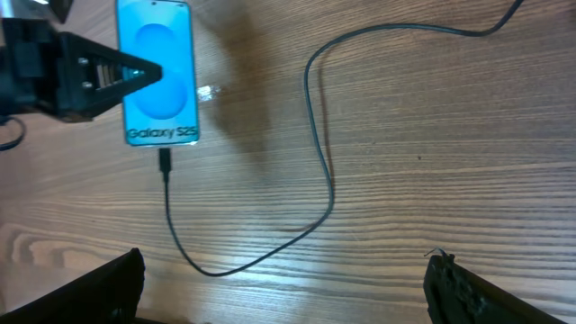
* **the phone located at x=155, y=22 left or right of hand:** left
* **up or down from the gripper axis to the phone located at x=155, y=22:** up
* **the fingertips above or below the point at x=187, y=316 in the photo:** above
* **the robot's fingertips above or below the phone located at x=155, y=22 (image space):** below
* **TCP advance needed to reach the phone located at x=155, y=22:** 238 mm
